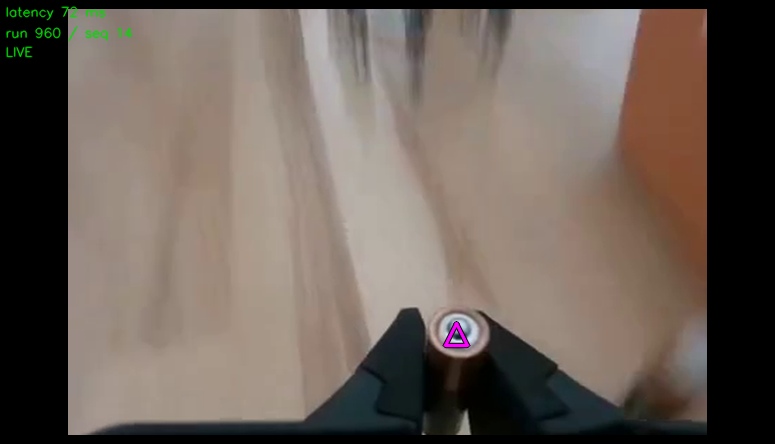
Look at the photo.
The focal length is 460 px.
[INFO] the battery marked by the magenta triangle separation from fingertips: 2.4 cm
